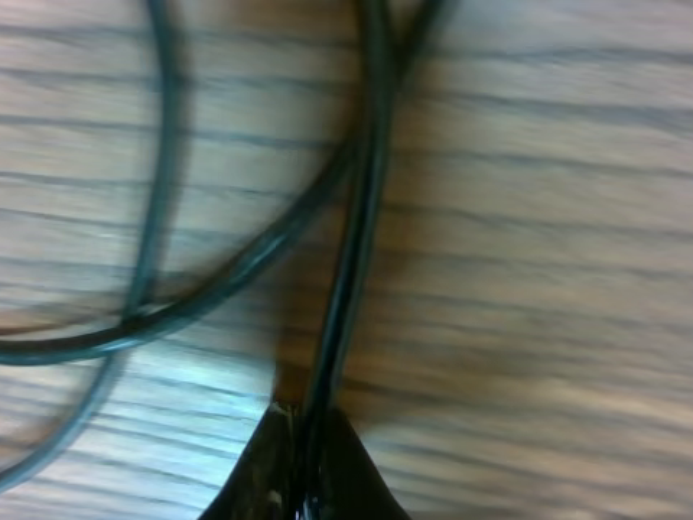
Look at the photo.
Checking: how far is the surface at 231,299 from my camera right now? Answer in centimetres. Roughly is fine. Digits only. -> 9
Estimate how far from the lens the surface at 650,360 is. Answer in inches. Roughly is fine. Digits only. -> 4
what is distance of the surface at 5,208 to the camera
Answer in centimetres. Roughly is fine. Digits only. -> 8
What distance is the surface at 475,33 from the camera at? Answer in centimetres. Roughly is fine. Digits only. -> 7
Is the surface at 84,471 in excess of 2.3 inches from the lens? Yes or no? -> Yes.
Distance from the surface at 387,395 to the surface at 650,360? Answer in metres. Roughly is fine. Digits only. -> 0.05
